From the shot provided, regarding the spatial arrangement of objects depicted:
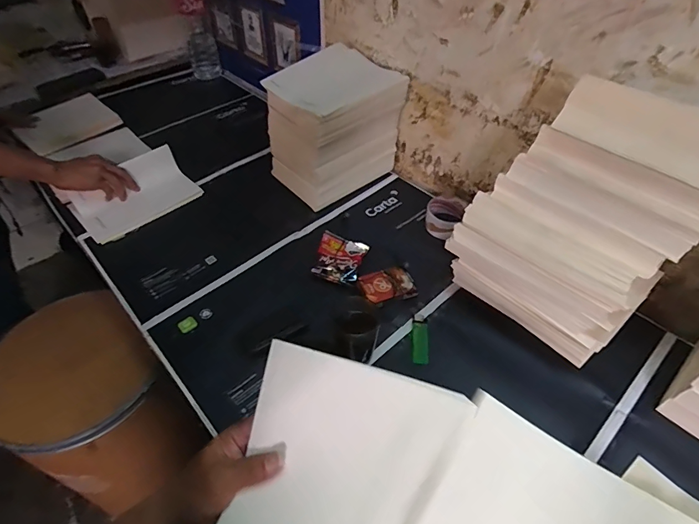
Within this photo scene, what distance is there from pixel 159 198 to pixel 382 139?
1.662ft

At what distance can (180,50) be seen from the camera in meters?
1.37

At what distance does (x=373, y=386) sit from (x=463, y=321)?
14.92 inches

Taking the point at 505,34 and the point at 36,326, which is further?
the point at 36,326

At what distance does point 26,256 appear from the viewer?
187.1 cm

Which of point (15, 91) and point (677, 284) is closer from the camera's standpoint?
point (677, 284)

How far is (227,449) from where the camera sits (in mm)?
365

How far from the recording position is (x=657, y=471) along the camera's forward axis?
1.672ft

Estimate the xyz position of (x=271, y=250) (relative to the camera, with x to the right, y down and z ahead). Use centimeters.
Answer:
(-14.8, -2.3, 77.8)

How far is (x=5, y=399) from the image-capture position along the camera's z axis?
79.1 centimetres

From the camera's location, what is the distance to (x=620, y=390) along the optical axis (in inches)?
23.21

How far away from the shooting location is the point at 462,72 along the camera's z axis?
0.71 meters

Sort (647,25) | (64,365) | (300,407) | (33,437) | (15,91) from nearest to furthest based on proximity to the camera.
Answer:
(300,407) → (647,25) → (33,437) → (64,365) → (15,91)

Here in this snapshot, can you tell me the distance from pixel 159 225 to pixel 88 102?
0.55 metres

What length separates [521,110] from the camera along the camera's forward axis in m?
0.67

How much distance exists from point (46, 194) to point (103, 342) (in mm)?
353

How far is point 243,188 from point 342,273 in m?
0.37

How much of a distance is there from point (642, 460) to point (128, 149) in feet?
4.15

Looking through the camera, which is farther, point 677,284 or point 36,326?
point 36,326

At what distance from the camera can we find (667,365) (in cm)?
62.0

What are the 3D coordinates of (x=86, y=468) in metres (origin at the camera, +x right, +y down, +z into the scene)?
(-0.558, 0.437, 0.862)

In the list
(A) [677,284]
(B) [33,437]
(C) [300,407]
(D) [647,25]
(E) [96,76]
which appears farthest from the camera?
(E) [96,76]

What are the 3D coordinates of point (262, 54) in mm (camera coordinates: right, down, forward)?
(-240, -572, 1121)
